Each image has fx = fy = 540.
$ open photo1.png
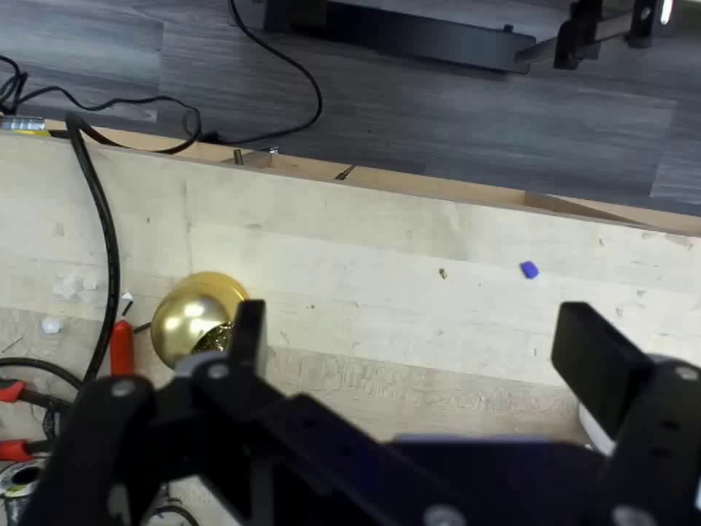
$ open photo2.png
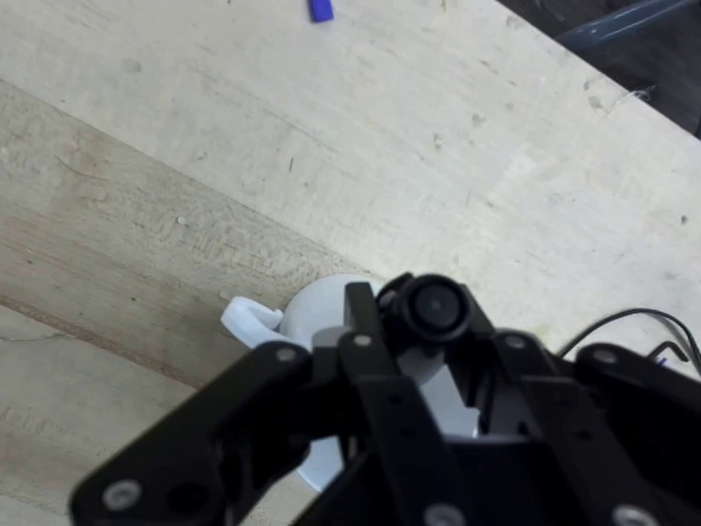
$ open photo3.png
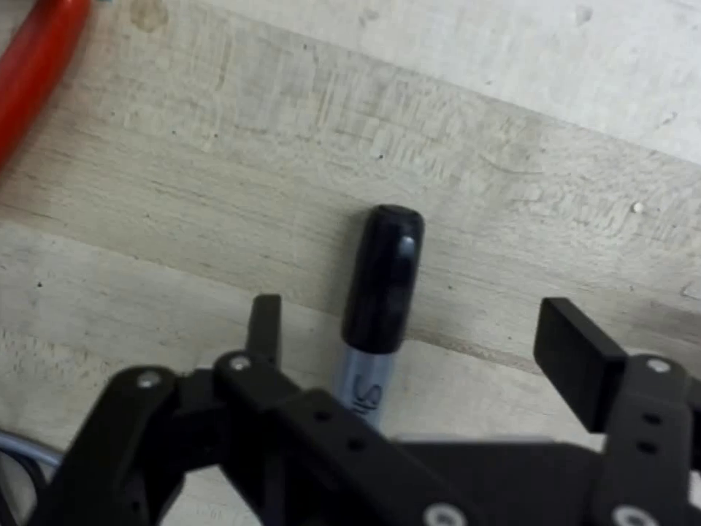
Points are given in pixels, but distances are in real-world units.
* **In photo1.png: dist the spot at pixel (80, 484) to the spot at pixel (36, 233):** 386 millimetres
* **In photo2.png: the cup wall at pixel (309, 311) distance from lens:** 252 millimetres
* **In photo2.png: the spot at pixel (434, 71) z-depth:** 250 millimetres
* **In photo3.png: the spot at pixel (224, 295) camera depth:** 203 millimetres
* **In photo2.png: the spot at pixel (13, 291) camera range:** 235 millimetres
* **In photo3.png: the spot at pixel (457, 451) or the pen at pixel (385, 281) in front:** the spot at pixel (457, 451)
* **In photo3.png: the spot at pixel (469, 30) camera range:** 177 millimetres
